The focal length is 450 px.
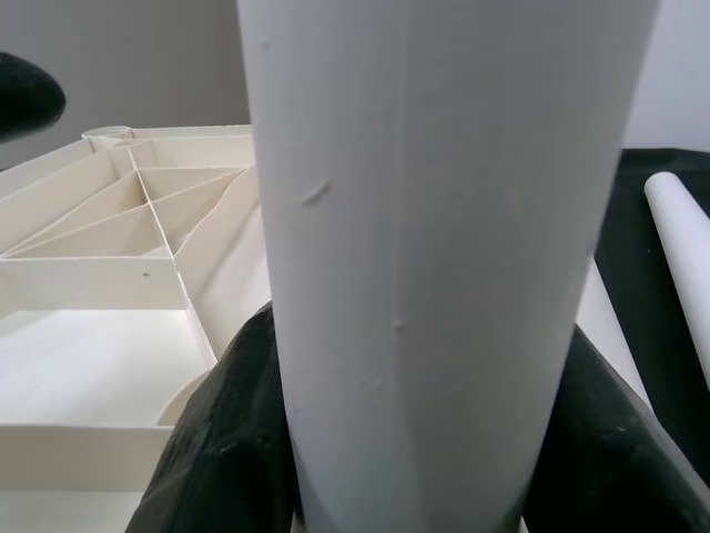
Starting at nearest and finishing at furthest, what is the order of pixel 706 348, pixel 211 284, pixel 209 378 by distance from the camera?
pixel 209 378
pixel 706 348
pixel 211 284

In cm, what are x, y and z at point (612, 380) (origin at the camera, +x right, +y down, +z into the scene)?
(3.6, 1.6, 6.2)

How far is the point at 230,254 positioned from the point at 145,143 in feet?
0.768

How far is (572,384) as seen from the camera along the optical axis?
2.41 inches

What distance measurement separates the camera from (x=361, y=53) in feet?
0.149

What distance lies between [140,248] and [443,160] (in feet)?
1.051

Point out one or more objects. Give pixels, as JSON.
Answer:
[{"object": "leg", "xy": [444, 222]}]

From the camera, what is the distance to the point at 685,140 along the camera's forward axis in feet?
1.477

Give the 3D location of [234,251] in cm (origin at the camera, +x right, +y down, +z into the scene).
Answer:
(-8.6, -0.7, 32.7)

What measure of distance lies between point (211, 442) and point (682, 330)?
0.274 metres

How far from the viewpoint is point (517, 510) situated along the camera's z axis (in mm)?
63

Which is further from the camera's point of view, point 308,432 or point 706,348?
point 706,348

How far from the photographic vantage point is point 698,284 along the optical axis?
0.258m

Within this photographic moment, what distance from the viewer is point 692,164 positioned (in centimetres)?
45.7

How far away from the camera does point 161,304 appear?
26.2 centimetres

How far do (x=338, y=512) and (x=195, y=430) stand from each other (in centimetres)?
2.2

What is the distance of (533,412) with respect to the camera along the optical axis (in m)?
0.057
